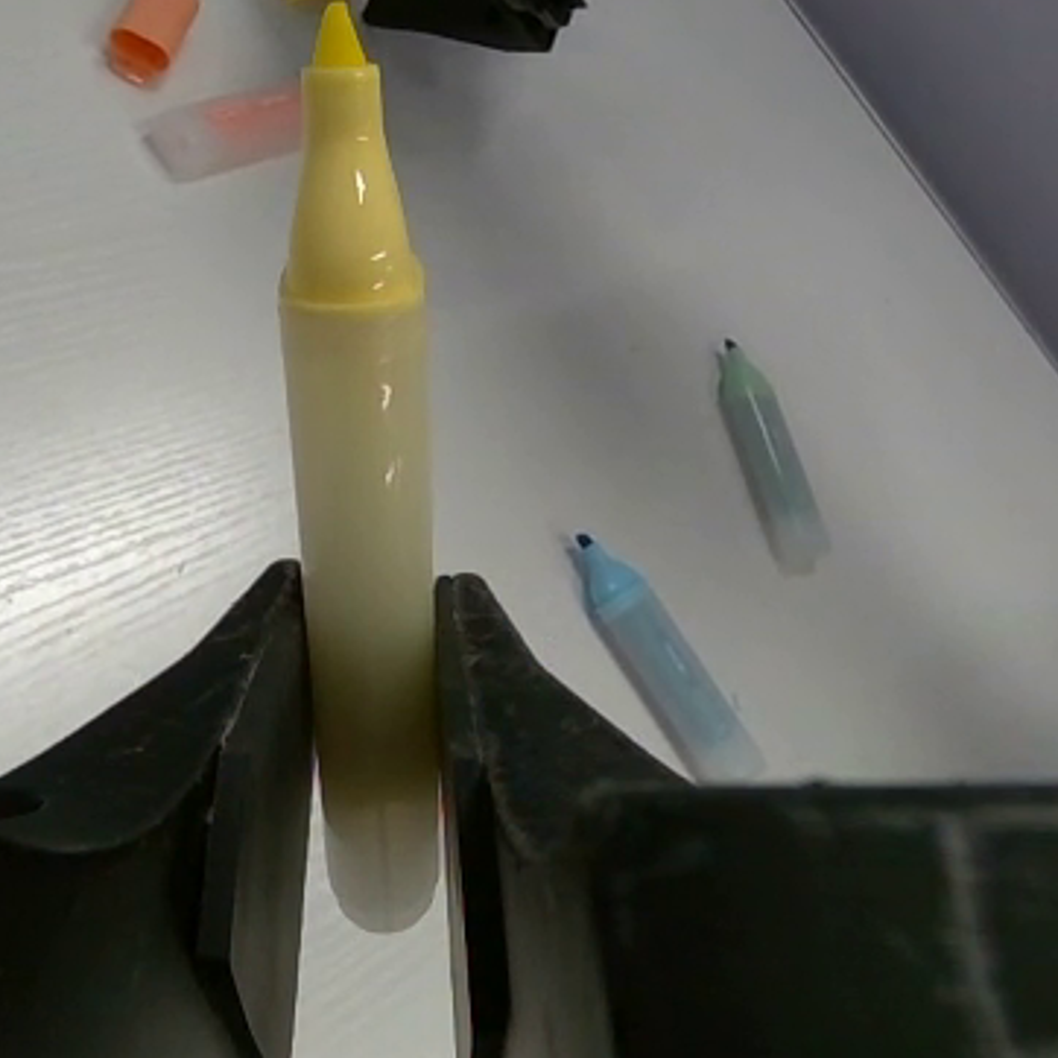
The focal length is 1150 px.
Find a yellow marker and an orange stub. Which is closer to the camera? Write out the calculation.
Yellow marker: pixel (352, 320), depth ~ 10.7 cm
Orange stub: pixel (159, 13), depth ~ 41.7 cm
Compare the depths: 10.7 < 41.7
Closer to the camera: yellow marker
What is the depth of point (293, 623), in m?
0.121
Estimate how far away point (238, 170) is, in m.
0.421
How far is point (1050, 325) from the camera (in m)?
0.701
